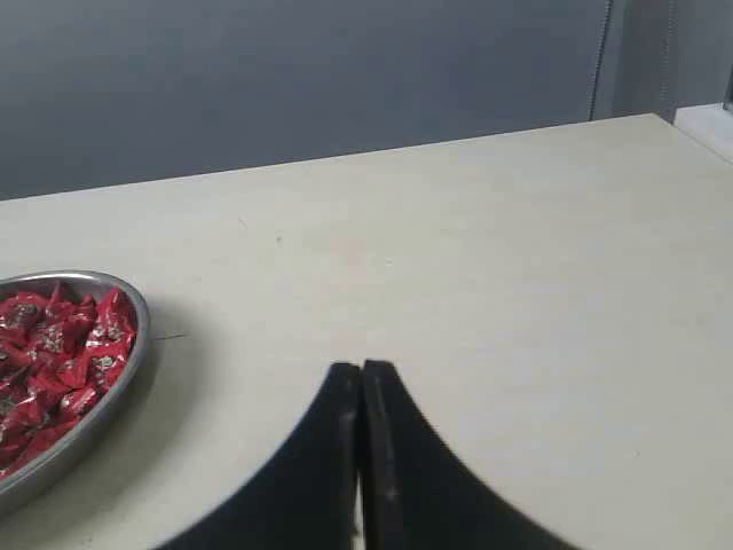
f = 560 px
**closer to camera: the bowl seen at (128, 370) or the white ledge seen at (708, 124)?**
The bowl

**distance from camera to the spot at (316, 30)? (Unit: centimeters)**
83.4 cm

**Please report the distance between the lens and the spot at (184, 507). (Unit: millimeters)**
306 mm

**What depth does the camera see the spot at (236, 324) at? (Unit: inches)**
17.0 in

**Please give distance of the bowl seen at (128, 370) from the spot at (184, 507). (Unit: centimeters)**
8.9 cm

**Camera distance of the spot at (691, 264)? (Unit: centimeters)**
43.4 cm

